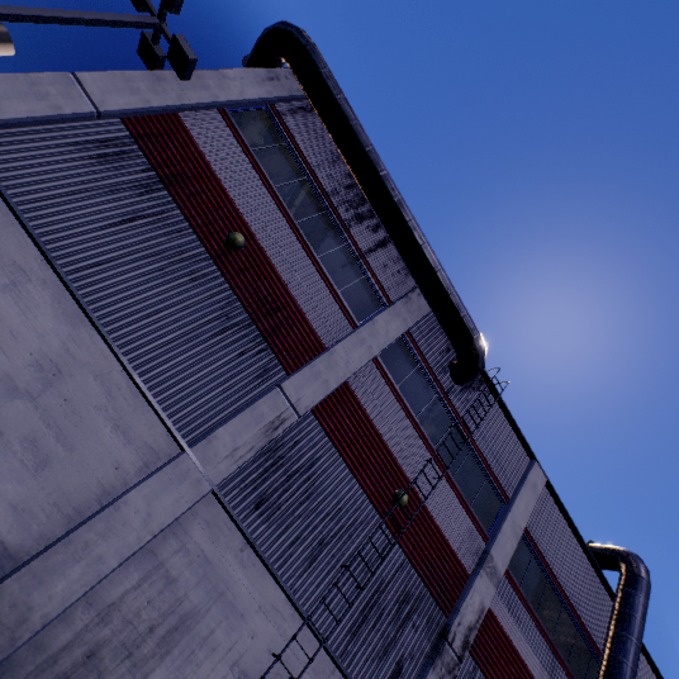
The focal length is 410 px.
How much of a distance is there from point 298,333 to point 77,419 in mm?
5170

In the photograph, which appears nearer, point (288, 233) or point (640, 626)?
point (288, 233)

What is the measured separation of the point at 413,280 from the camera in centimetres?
1420

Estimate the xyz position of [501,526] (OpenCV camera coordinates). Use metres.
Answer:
(5.30, 6.14, 12.75)

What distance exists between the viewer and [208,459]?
8.23 m

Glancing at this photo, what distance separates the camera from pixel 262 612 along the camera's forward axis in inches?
318

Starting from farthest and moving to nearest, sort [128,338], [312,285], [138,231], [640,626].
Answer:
[640,626]
[312,285]
[138,231]
[128,338]

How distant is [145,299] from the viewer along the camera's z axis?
28.7 feet

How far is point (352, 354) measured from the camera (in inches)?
445

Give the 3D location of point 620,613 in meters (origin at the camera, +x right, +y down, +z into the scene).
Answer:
(9.67, 9.45, 13.09)

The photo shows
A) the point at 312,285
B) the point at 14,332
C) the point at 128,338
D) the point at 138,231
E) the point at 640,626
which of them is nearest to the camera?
the point at 14,332

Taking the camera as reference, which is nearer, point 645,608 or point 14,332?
point 14,332

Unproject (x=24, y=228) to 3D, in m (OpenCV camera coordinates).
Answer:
(-5.78, -2.01, 7.81)

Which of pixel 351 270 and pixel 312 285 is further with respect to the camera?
pixel 351 270

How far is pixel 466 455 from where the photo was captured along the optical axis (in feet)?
43.5

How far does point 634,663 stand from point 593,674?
2646 millimetres

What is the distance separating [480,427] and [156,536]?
1064cm

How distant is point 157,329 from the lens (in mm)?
8682

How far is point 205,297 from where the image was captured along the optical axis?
31.3 ft

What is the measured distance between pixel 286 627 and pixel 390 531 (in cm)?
346

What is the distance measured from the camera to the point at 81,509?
6986 millimetres

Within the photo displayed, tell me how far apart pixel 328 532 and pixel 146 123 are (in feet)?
34.9

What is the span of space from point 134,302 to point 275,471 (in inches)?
186
